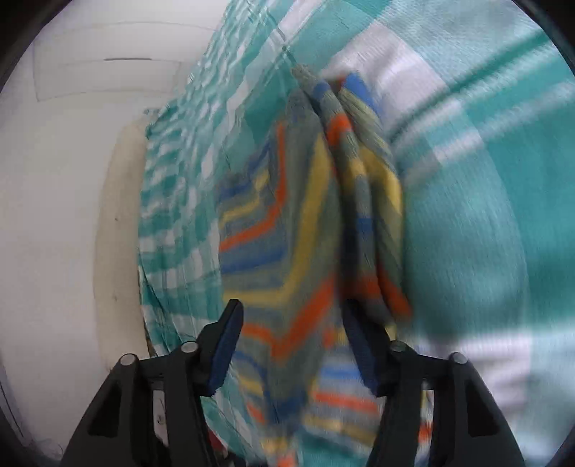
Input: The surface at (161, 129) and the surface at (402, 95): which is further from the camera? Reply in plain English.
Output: The surface at (161, 129) is further.
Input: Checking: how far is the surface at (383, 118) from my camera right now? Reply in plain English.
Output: Approximately 9.6 cm.
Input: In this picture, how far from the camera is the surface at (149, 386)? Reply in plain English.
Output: The camera is 5.6 cm from the surface at (149, 386).
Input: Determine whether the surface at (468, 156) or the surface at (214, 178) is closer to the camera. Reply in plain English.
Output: The surface at (468, 156) sits closer.
